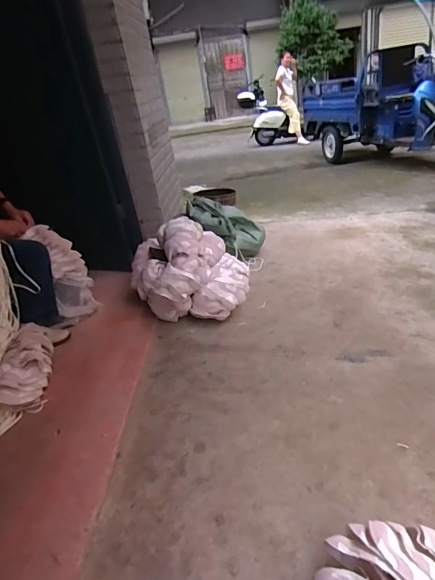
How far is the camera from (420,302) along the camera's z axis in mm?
1843

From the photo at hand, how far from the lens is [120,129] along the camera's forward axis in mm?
2165

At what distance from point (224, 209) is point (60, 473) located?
1.711 meters

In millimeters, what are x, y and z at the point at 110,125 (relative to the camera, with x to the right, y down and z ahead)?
(-534, -826, 2145)

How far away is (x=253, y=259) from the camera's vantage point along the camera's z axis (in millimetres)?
2507

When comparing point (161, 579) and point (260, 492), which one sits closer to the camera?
point (161, 579)

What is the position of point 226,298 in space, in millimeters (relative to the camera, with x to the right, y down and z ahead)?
(46, 43, 1805)

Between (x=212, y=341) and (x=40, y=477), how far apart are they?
789 mm

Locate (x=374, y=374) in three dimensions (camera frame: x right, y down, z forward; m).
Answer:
(0.580, 0.312, 1.420)

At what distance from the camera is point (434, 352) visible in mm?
1507

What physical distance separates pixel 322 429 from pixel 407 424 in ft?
0.858

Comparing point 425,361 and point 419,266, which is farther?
point 419,266

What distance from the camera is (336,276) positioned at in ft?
7.182

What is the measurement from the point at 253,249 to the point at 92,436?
156.0cm

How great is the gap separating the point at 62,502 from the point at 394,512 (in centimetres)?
88.5

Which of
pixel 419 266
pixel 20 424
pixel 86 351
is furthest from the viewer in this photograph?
pixel 419 266

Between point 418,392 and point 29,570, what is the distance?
48.36 inches

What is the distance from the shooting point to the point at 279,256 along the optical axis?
254.7 cm

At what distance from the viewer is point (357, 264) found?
2.281 metres

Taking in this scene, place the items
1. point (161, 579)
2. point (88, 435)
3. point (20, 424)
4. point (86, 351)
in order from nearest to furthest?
point (161, 579) → point (88, 435) → point (20, 424) → point (86, 351)

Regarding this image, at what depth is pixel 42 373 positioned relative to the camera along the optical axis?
1.523 metres

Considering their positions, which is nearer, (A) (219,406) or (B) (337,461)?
(B) (337,461)

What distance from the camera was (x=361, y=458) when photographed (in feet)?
3.556
